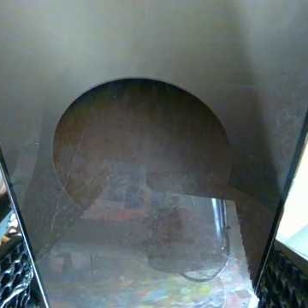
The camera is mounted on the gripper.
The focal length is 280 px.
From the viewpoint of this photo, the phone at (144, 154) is 7.7 centimeters away.
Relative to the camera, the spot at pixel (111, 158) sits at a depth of 7.7 centimeters.
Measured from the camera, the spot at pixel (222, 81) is 6.6 centimeters away.
